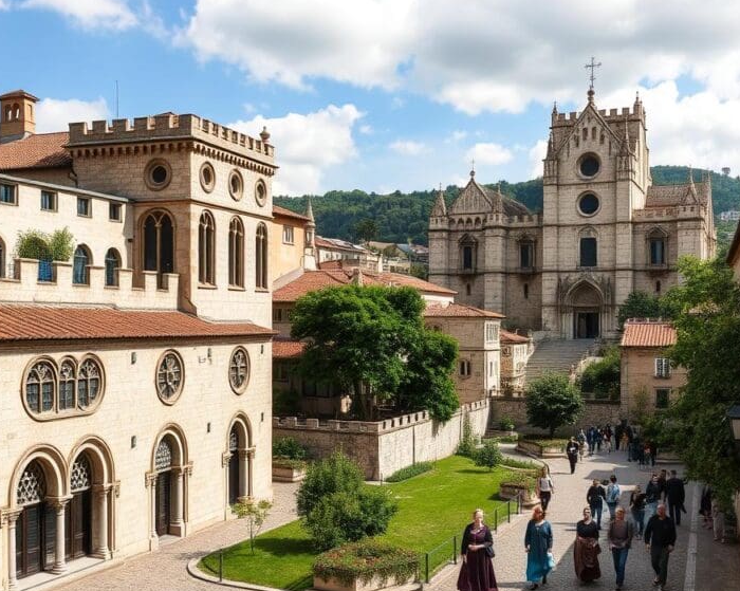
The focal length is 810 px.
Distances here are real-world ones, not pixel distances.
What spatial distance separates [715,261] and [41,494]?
28297 mm

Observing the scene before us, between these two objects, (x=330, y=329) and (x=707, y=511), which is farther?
(x=330, y=329)

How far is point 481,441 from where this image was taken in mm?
52029

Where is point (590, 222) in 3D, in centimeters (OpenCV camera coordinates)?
(2166, -716, 7959)

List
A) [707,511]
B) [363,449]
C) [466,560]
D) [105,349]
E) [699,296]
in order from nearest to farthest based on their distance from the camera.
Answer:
[466,560]
[105,349]
[707,511]
[699,296]
[363,449]

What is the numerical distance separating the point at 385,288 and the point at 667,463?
17942 millimetres

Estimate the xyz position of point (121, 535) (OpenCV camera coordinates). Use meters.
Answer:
(-7.20, 6.95, 23.42)

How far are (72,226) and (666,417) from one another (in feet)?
69.8

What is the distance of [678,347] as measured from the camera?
31513 mm

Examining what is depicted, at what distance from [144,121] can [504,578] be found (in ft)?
62.9

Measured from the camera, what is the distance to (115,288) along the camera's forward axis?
25280 millimetres

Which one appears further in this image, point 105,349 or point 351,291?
point 351,291

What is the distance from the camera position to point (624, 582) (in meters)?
20.3

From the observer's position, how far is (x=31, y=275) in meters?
22.2

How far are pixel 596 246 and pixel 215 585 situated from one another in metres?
65.3

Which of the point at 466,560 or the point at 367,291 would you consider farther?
the point at 367,291

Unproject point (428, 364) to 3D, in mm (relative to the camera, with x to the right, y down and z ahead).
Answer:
(3304, 3871, 45572)

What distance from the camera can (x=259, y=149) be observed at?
3233 centimetres

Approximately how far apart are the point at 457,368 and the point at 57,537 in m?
38.4

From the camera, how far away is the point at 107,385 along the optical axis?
75.1 feet

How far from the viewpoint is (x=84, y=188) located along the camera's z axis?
2941cm

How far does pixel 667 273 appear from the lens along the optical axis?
253ft

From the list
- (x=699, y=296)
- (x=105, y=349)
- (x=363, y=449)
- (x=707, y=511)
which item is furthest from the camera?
(x=363, y=449)
